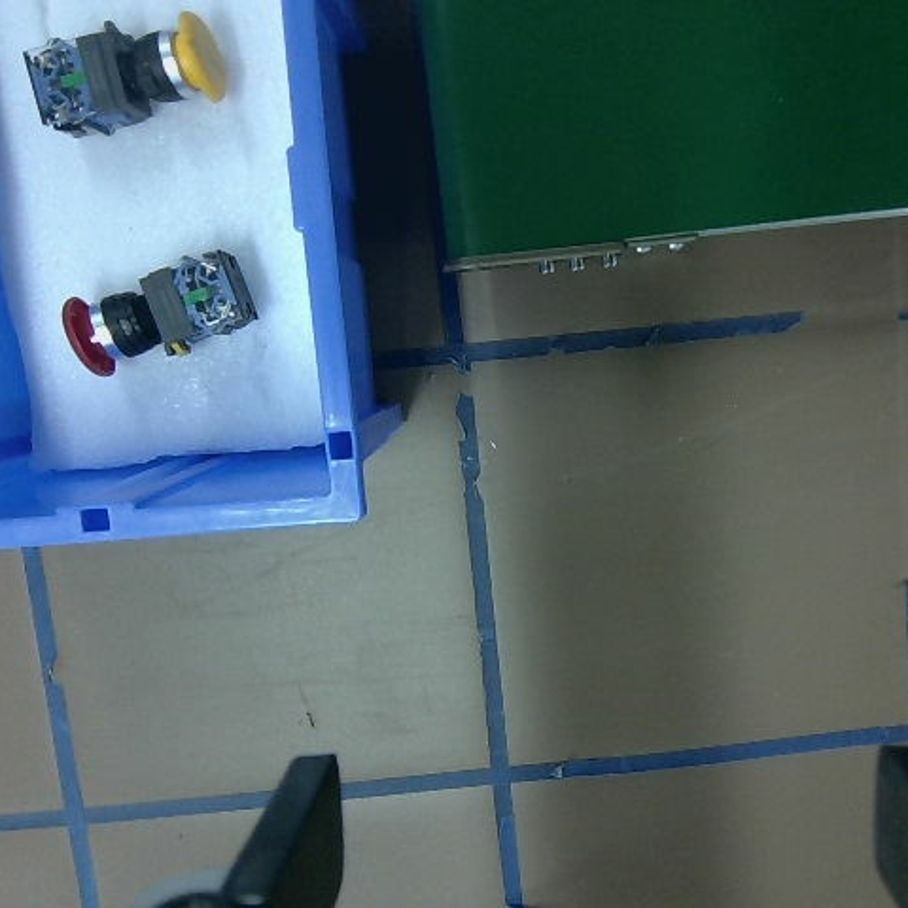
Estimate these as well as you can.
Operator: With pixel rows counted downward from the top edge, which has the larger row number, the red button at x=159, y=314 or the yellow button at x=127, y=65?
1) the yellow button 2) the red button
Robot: 2
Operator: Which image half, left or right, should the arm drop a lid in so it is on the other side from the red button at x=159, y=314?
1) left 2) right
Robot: 2
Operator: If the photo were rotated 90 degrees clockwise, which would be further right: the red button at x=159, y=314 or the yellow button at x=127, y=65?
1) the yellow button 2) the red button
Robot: 1
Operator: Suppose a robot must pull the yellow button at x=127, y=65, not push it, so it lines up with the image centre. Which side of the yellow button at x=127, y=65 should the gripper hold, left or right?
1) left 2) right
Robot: 2
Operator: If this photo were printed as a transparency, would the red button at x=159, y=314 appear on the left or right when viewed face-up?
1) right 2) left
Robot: 2
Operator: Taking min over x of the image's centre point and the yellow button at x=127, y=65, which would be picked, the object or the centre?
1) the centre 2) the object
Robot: 2
